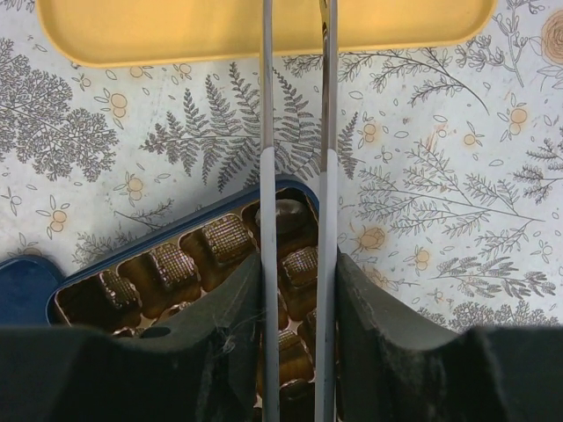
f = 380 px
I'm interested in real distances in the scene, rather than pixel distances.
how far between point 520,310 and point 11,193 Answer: 41 cm.
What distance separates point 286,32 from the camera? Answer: 27 cm.
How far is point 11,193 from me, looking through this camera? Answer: 28 cm.
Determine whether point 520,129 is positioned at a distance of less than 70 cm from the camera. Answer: Yes.
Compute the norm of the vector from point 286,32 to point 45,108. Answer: 18 cm.
